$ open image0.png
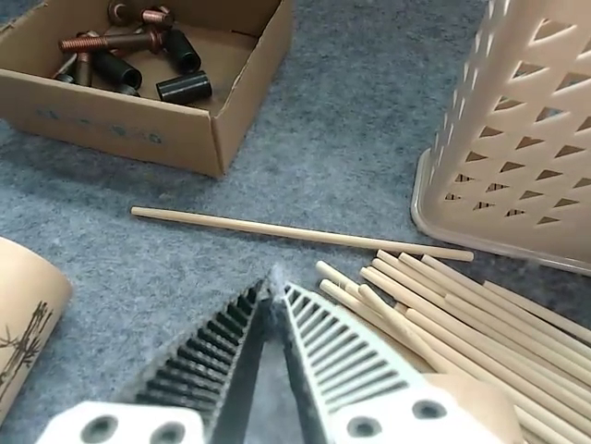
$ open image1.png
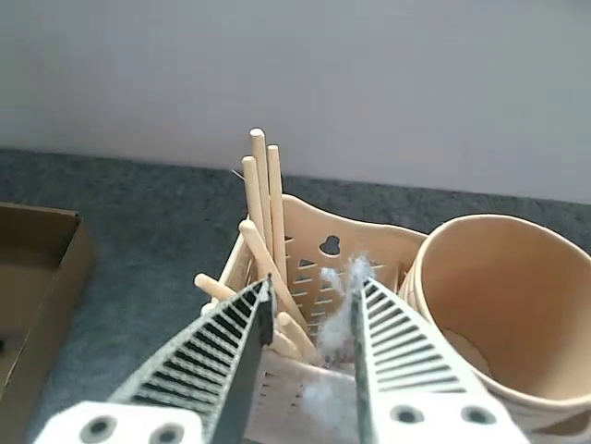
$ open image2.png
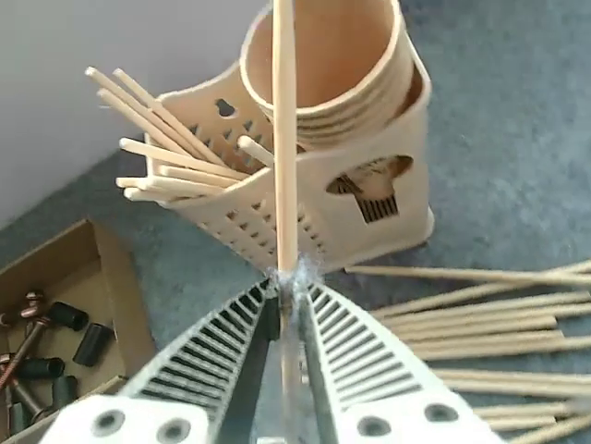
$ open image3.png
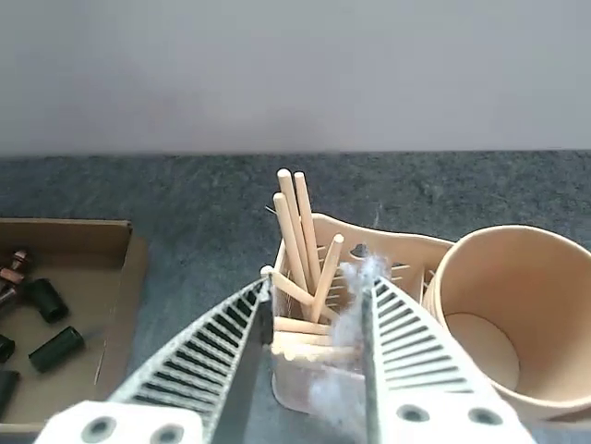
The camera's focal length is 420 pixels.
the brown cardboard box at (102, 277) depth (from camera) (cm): 36.2
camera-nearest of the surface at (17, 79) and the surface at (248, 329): surface at (248, 329)
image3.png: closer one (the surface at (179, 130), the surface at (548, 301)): surface at (548, 301)
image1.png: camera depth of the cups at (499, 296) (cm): 20.0
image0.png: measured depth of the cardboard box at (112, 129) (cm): 25.0
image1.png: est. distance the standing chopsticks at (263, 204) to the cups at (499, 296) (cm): 12.0
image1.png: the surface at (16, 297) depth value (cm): 31.3
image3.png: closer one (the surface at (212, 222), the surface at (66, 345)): surface at (66, 345)
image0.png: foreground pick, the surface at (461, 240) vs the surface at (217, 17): surface at (461, 240)
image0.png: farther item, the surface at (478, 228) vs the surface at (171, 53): surface at (171, 53)
